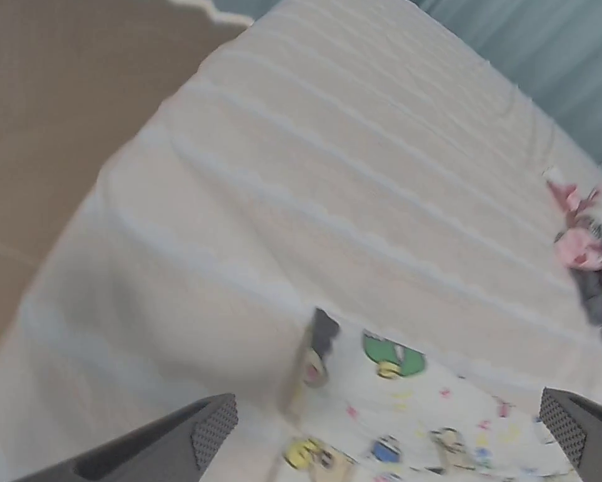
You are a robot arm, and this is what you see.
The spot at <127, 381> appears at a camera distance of 160 mm.
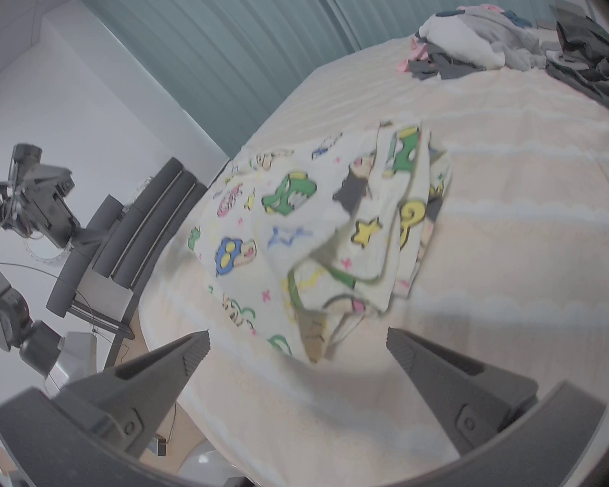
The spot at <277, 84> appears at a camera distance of 1232 mm.
